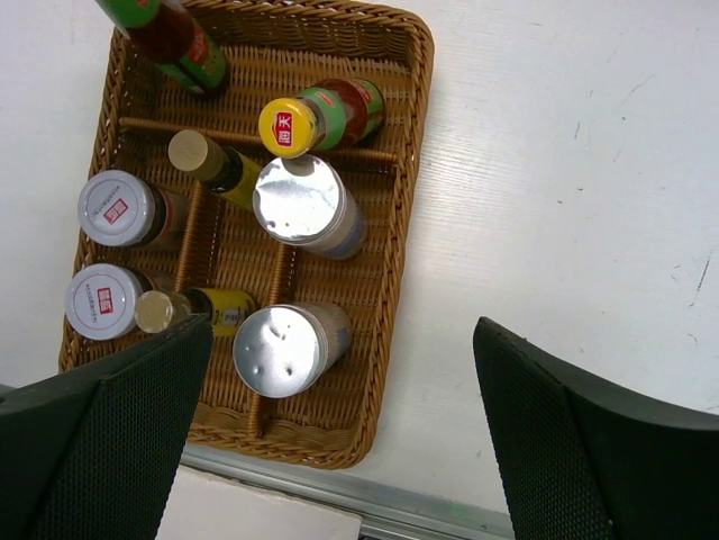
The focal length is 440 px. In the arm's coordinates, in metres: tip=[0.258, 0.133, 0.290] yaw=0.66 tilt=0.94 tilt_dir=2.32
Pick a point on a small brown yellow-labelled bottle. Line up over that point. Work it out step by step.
Small brown yellow-labelled bottle: pixel (220, 168)
Spot straight below the gripper: (385, 309)
Gap right in the picture ≈ -0.109 m
Gap up in the picture ≈ 0.099 m
Picture right, in the arm's axes = (cos(yaw), sin(yaw)) = (cos(0.66), sin(0.66)) = (0.790, 0.613)
Picture up, in the arm's axes = (-sin(yaw), cos(yaw)) = (-0.613, 0.790)
Move = gap right * picture right + gap up * picture up = -0.109 * (0.790, 0.613) + 0.099 * (-0.613, 0.790) = (-0.147, 0.011) m
Goal = tip + move = (0.258, 0.133) + (-0.147, 0.011) = (0.111, 0.144) m
Distance to move = sqrt((-0.147)^2 + 0.011^2) = 0.147 m
Lined up before the move (within 0.02 m)? 0.147 >= 0.02, so no
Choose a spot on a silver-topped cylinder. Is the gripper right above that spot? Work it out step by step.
Silver-topped cylinder: pixel (288, 343)
Spot straight below the gripper: (385, 309)
Gap right in the picture ≈ -0.054 m
Gap up in the picture ≈ -0.019 m
Picture right, in the arm's axes = (cos(yaw), sin(yaw)) = (cos(0.66), sin(0.66)) = (0.790, 0.613)
Picture up, in the arm's axes = (-sin(yaw), cos(yaw)) = (-0.613, 0.790)
Move = gap right * picture right + gap up * picture up = -0.054 * (0.790, 0.613) + (-0.019) * (-0.613, 0.790) = (-0.031, -0.048) m
Goal = tip + move = (0.258, 0.133) + (-0.031, -0.048) = (0.227, 0.085) m
Distance to move = sqrt((-0.031)^2 + (-0.048)^2) = 0.057 m
Lined up (within 0.02 m)? 0.057 >= 0.02, so no
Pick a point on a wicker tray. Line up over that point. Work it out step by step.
Wicker tray: pixel (281, 45)
Spot straight below the gripper: (385, 309)
Gap right in the picture ≈ -0.107 m
Gap up in the picture ≈ 0.257 m
Picture right, in the arm's axes = (cos(yaw), sin(yaw)) = (cos(0.66), sin(0.66)) = (0.790, 0.613)
Picture up, in the arm's axes = (-sin(yaw), cos(yaw)) = (-0.613, 0.790)
Move = gap right * picture right + gap up * picture up = -0.107 * (0.790, 0.613) + 0.257 * (-0.613, 0.790) = (-0.242, 0.137) m
Goal = tip + move = (0.258, 0.133) + (-0.242, 0.137) = (0.016, 0.270) m
Distance to move = sqrt((-0.242)^2 + 0.137^2) = 0.278 m
Lined up before the move (within 0.02 m)? 0.278 >= 0.02, so no
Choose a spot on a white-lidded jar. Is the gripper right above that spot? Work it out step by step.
White-lidded jar: pixel (103, 293)
Spot straight below the gripper: (385, 309)
Gap right in the picture ≈ -0.223 m
Gap up in the picture ≈ 0.012 m
Picture right, in the arm's axes = (cos(yaw), sin(yaw)) = (cos(0.66), sin(0.66)) = (0.790, 0.613)
Picture up, in the arm's axes = (-sin(yaw), cos(yaw)) = (-0.613, 0.790)
Move = gap right * picture right + gap up * picture up = -0.223 * (0.790, 0.613) + 0.012 * (-0.613, 0.790) = (-0.184, -0.127) m
Goal = tip + move = (0.258, 0.133) + (-0.184, -0.127) = (0.074, 0.006) m
Distance to move = sqrt((-0.184)^2 + (-0.127)^2) = 0.224 m
Lined up (within 0.02 m)? 0.224 >= 0.02, so no
